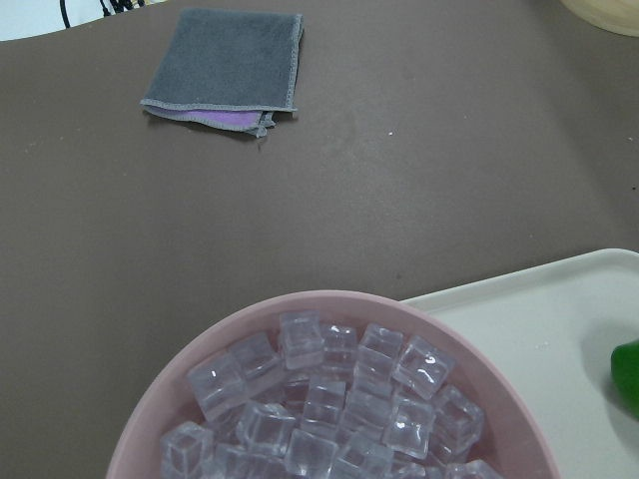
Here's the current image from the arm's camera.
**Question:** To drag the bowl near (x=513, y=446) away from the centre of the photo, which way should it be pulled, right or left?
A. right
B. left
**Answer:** A

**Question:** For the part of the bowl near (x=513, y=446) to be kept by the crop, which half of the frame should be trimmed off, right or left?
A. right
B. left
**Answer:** B

